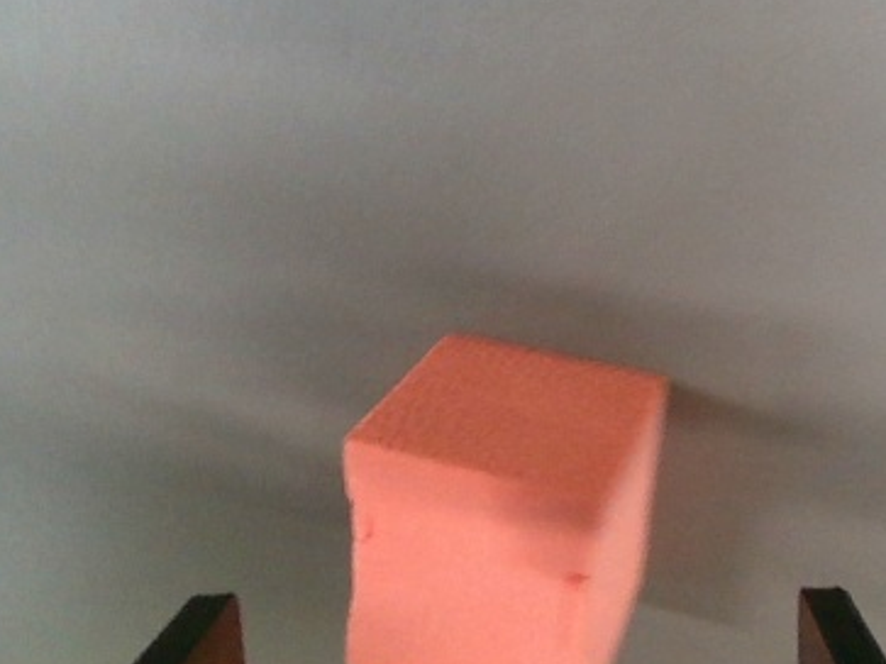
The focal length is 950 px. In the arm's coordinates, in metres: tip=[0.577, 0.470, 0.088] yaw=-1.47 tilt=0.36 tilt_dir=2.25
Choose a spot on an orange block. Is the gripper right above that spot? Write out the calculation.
Orange block: pixel (499, 472)
Spot straight below the gripper: (569, 522)
Error right in the picture ≈ -0.015 m
Error up in the picture ≈ 0.007 m
Picture right, in the arm's axes = (cos(yaw), sin(yaw)) = (cos(-1.47), sin(-1.47)) = (0.101, -0.995)
Picture up, in the arm's axes = (-sin(yaw), cos(yaw)) = (0.995, 0.101)
Move = error right * picture right + error up * picture up = -0.015 * (0.101, -0.995) + 0.007 * (0.995, 0.101) = (0.005, 0.016) m
Target = tip + move = (0.577, 0.470) + (0.005, 0.016) = (0.582, 0.486) m
Distance to move = sqrt(0.005^2 + 0.016^2) = 0.017 m
Lined up (within 0.02 m)? 0.017 < 0.02, so yes
